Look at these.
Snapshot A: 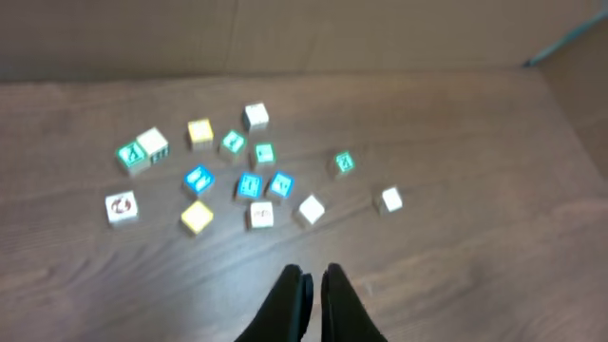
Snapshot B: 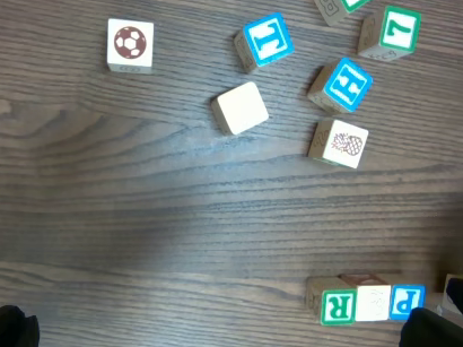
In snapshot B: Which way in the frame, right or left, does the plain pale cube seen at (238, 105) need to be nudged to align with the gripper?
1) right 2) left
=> 2
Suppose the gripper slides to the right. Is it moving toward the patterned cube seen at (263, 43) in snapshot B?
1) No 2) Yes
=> 2
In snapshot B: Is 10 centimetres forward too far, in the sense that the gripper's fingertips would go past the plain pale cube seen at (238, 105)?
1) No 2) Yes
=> 1
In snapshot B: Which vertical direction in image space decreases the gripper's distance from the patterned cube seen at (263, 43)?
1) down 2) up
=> 2
